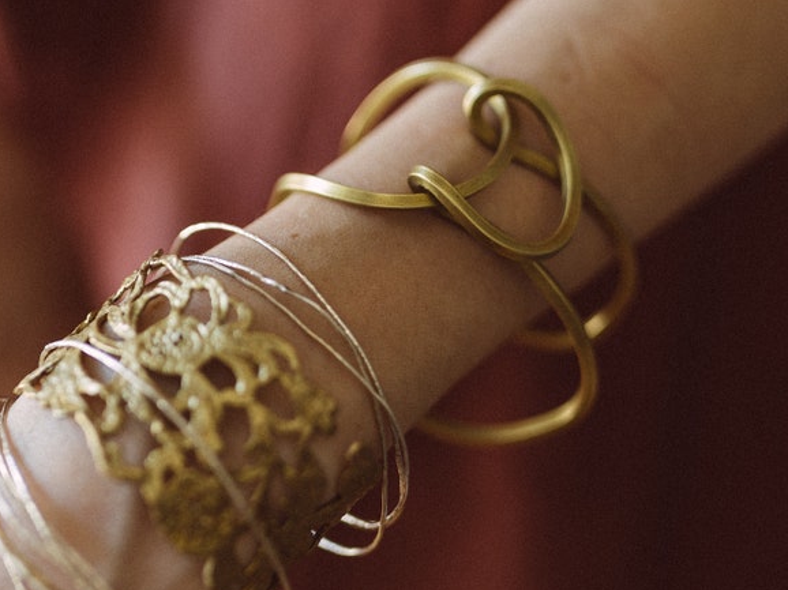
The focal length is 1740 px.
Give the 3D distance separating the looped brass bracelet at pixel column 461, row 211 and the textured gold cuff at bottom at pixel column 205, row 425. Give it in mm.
The 3D distance between the looped brass bracelet at pixel column 461, row 211 and the textured gold cuff at bottom at pixel column 205, row 425 comes to 62mm.
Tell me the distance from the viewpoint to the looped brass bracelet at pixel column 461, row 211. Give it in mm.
The looped brass bracelet at pixel column 461, row 211 is at a depth of 314mm.
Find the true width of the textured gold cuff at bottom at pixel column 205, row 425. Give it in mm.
The physical width of the textured gold cuff at bottom at pixel column 205, row 425 comes out to 36mm.
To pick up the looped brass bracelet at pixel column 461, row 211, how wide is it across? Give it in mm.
To fit around the looped brass bracelet at pixel column 461, row 211, the fingers should spread 74mm.
